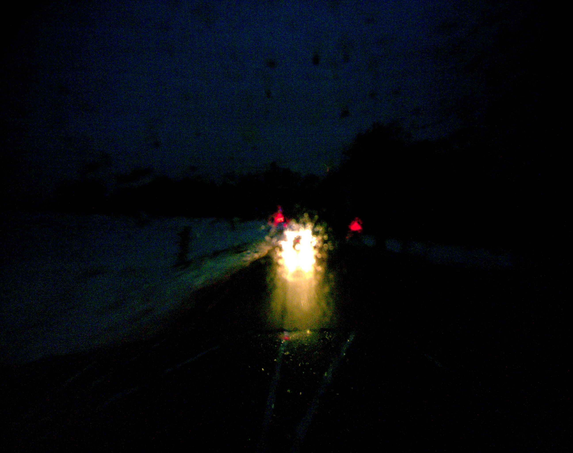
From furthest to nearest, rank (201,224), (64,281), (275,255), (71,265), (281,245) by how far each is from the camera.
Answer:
1. (201,224)
2. (281,245)
3. (275,255)
4. (71,265)
5. (64,281)

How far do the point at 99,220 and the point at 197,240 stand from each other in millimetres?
26283

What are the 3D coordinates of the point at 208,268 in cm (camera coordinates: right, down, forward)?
(-292, 147, 745)

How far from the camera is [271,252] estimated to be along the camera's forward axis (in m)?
13.5

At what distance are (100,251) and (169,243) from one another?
4.18 m

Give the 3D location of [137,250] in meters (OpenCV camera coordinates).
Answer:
(-8.16, 1.20, 10.97)

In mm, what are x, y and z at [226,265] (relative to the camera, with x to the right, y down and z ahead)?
(-2532, 1501, 8346)

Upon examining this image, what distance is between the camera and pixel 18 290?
452 cm

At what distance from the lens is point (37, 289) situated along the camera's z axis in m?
4.70

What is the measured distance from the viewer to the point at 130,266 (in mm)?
7430

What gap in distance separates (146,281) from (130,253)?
5.54 metres

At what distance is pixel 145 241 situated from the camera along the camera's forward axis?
576 inches

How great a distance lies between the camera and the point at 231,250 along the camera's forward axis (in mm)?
12406

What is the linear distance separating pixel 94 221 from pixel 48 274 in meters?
30.3

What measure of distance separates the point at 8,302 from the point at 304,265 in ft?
26.7

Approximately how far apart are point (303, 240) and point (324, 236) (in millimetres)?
21825

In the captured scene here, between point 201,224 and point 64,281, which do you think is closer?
point 64,281

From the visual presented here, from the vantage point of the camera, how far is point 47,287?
16.0 ft

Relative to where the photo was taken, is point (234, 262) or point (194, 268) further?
point (234, 262)

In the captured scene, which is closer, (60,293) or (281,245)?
(60,293)

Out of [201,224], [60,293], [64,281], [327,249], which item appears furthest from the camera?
[201,224]

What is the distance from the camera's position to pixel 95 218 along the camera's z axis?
1330 inches

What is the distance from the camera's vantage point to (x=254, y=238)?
2280cm
